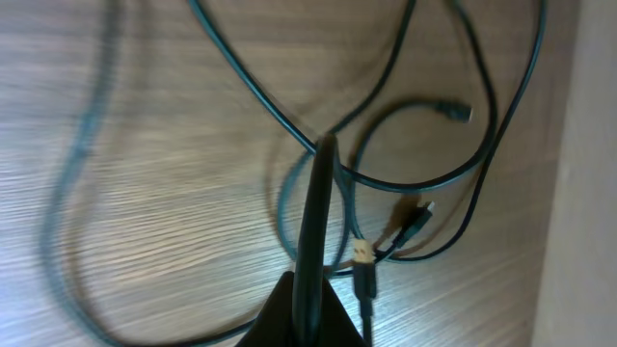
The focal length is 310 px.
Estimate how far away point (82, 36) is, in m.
0.159
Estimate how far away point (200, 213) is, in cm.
20.4
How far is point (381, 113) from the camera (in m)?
0.250
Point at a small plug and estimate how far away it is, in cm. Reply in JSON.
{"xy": [420, 215], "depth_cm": 27.6}
